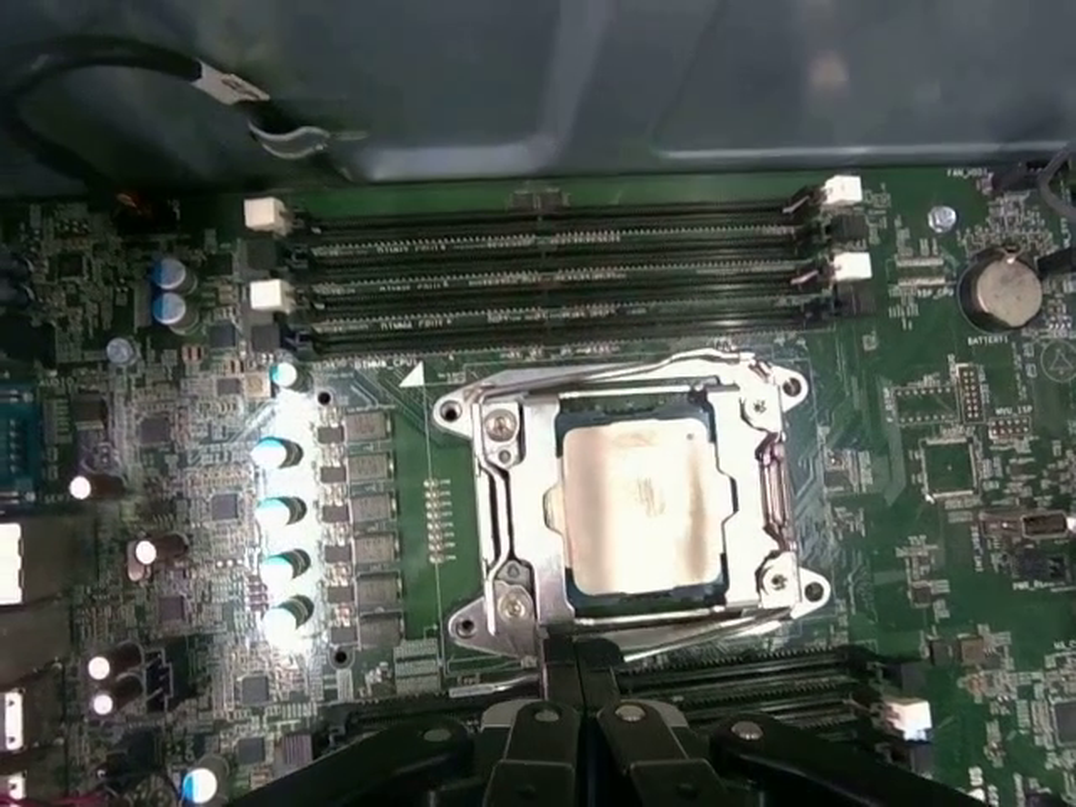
Q1. Does the coin battery measure less than 0.01 meters from side to side? Return a boolean.
A1. false

Q2. What's the range from the camera to the coin battery, in m?
A2. 0.188

Q3. the depth at the cpu cover, in m?
A3. 0.171

